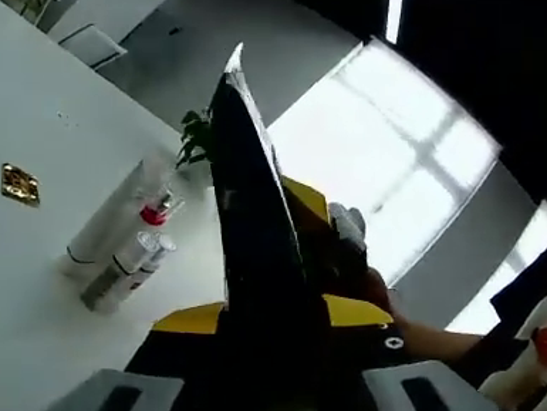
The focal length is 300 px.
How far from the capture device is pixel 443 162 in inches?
93.81

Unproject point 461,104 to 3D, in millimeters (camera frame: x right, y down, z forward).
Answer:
(1855, -906, 2405)

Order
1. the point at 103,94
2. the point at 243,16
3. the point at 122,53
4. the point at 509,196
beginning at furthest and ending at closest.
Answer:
the point at 243,16
the point at 509,196
the point at 122,53
the point at 103,94

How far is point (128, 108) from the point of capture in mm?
1109

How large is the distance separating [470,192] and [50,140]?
2886 mm

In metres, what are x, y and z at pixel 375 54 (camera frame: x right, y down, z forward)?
(1.057, -1.473, 2.628)

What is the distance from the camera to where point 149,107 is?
2939mm

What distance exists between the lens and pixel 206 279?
2.111ft

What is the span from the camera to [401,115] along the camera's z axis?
8.240 ft

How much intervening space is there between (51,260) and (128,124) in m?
0.810

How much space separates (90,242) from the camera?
11.33 inches

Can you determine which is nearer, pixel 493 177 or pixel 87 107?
pixel 87 107

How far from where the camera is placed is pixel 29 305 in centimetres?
21.7

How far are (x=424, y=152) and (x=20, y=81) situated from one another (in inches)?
108.82

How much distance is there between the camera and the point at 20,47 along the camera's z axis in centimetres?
50.2

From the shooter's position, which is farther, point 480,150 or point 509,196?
point 480,150

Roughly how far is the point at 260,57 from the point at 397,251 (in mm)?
2265

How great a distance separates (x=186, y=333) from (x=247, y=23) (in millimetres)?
3462

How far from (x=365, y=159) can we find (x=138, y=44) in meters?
3.009

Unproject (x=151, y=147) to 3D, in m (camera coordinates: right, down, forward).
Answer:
(-0.442, -0.203, 1.010)

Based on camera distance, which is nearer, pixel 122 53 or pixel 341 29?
pixel 122 53

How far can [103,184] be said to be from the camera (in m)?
0.532

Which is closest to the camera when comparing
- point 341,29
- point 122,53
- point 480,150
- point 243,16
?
point 122,53
